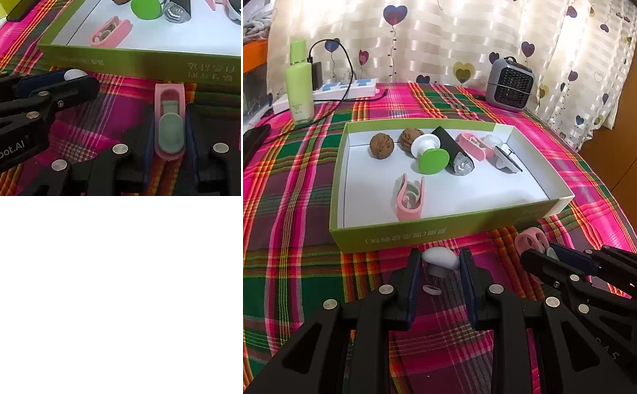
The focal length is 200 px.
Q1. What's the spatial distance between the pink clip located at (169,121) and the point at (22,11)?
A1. Approx. 37.9 cm.

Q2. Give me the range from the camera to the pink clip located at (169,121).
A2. Approx. 10.6 cm.

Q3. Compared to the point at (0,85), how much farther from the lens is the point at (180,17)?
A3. Approx. 4.2 cm.

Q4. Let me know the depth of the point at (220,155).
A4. Approx. 7.1 cm.

